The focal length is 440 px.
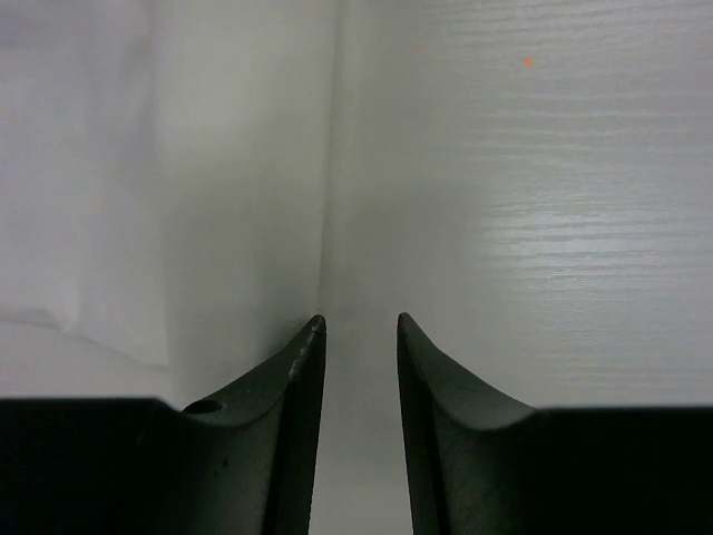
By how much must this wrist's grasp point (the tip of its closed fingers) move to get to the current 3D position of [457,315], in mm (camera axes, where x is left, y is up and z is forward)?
(-37, 1, 15)

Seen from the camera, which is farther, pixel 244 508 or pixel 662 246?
pixel 662 246

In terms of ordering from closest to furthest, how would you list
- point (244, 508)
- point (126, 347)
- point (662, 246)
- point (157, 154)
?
1. point (244, 508)
2. point (662, 246)
3. point (157, 154)
4. point (126, 347)

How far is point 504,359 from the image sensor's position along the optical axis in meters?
0.166

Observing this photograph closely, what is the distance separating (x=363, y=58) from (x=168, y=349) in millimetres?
145

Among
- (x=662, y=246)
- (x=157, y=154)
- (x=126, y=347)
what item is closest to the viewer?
(x=662, y=246)

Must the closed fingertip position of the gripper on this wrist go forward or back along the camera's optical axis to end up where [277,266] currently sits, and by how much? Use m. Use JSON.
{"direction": "forward", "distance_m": 0.022}

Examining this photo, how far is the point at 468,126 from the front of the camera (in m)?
0.144

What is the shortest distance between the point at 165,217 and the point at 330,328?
79mm

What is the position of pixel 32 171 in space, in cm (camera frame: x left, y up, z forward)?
(13.7, 4.1, 17.9)

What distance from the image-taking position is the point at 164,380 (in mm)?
199

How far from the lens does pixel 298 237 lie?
16.6cm

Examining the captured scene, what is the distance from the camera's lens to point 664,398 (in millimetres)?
159

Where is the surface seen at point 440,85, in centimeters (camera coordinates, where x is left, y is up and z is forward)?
(-2.5, 6.0, 14.2)

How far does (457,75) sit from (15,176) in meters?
0.182

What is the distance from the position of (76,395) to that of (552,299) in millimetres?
222

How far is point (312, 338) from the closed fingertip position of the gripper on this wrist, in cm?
3.2

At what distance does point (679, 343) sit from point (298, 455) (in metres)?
0.141

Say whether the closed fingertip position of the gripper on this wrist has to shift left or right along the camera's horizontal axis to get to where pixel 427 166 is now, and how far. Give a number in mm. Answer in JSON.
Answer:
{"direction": "right", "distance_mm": 24}

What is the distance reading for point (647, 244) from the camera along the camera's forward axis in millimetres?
145

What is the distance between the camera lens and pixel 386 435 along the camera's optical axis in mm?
186

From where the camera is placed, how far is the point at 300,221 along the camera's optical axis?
0.164m

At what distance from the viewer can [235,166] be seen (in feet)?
0.532

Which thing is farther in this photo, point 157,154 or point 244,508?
point 157,154

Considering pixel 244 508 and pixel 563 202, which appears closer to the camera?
pixel 244 508

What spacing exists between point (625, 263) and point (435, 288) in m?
0.065

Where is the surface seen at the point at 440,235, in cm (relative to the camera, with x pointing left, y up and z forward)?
(-2.8, 1.2, 15.7)
